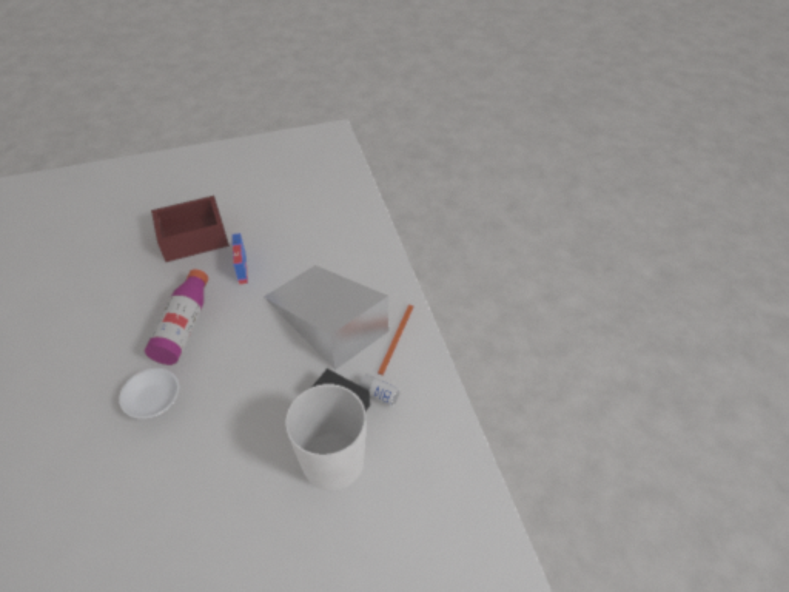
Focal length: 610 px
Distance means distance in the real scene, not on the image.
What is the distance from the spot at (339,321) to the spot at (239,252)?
22 centimeters

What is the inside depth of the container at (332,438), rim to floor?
10 centimeters

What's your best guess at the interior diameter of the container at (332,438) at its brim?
8 centimeters

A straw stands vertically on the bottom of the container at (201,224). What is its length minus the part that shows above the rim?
4 centimeters

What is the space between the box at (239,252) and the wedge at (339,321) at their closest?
4 centimeters

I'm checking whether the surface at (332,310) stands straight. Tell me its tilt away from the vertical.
65°

